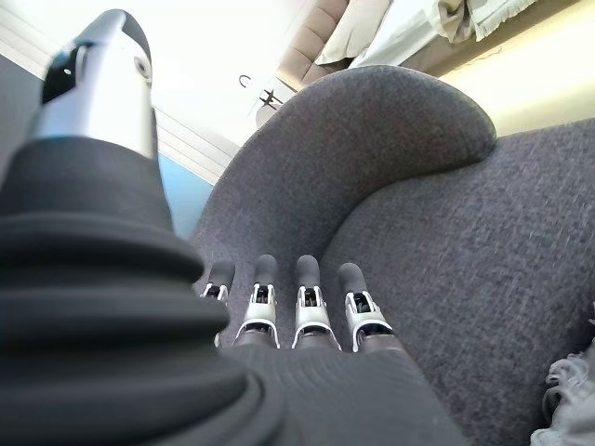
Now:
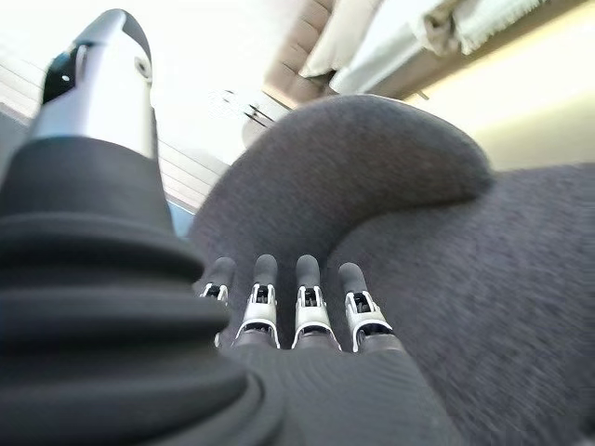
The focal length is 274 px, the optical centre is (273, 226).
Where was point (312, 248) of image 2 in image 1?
[324, 216]
